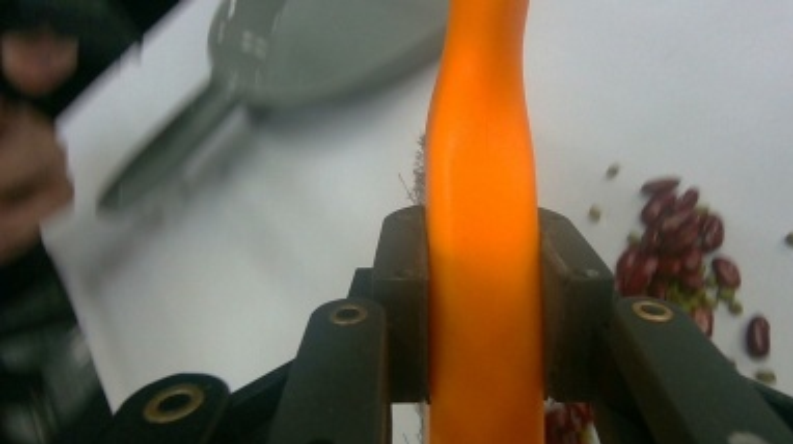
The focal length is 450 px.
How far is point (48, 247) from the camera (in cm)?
32.0
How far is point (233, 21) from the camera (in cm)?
29.9
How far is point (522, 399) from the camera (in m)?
0.078
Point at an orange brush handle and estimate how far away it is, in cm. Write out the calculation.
Pixel: (486, 389)
Opposite edges: (431, 249), (539, 248)
Size in pixels = sqrt((539 - 431)^2 + (249 - 248)^2) = 108 px
Actual size: about 1.9 cm
Depth = focal length * actual size / size in pixels = 450 * 1.9 / 108 = 7.9 cm
